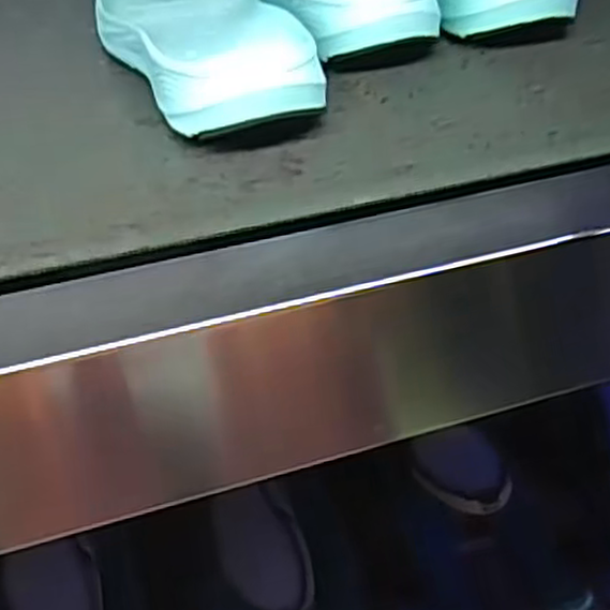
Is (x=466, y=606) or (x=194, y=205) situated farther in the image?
(x=466, y=606)

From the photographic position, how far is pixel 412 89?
0.417 meters

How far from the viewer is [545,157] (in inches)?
14.21

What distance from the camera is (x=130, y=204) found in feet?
1.130

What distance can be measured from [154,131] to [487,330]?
0.397m

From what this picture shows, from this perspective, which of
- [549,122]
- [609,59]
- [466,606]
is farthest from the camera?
[466,606]

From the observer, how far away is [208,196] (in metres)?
0.345

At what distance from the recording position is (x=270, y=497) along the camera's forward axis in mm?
704

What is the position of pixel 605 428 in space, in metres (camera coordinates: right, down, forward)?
(0.301, 0.123, 0.756)

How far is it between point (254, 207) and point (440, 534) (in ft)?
1.670

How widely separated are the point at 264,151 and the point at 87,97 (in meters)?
0.114

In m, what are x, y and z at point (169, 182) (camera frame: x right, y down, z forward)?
(-0.058, -0.053, 0.355)

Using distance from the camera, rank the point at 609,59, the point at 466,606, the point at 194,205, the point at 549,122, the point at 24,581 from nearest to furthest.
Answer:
the point at 194,205 < the point at 549,122 < the point at 609,59 < the point at 24,581 < the point at 466,606

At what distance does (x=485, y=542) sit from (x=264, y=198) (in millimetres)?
522

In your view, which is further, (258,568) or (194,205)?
(258,568)

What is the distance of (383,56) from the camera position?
1.478 feet

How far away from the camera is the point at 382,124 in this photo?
389 millimetres

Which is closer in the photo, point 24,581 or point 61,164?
point 61,164

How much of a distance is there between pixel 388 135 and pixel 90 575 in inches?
19.59

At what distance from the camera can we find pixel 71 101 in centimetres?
42.7

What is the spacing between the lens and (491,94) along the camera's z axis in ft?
1.341

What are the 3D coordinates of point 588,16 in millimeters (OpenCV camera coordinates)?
(172, -174, 480)

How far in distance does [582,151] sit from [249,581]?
48.3cm
